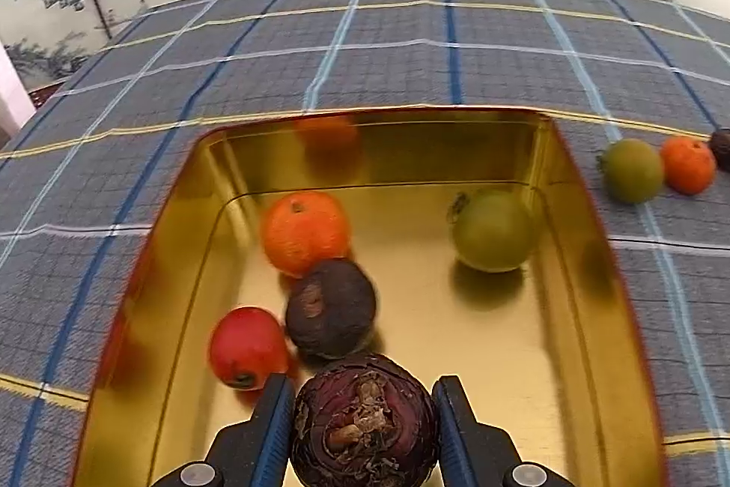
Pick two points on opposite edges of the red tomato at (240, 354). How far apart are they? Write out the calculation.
True size ≈ 3.1 cm
Edges: (213, 371), (283, 329)
Apparent size = sqrt((283 - 213)^2 + (371 - 329)^2) = 82 px
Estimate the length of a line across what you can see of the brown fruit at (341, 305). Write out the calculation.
True size ≈ 3.8 cm
Edges: (284, 330), (375, 291)
Apparent size = sqrt((375 - 284)^2 + (330 - 291)^2) = 99 px
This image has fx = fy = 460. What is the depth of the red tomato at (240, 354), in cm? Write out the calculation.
Depth = focal length * true size / apparent size = 460 * 3.1 / 82 = 17.4 cm
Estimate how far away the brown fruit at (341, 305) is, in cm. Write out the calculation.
Depth = focal length * true size / apparent size = 460 * 3.8 / 99 = 17.7 cm
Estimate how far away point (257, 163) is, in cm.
23.2
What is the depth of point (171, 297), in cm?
18.8
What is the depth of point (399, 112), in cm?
20.6
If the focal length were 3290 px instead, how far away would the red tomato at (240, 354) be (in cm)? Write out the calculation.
Depth = focal length * true size / apparent size = 3290 * 3.1 / 82 = 124.4 cm
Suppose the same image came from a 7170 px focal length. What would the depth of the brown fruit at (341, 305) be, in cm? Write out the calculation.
Depth = focal length * true size / apparent size = 7170 * 3.8 / 99 = 275.2 cm
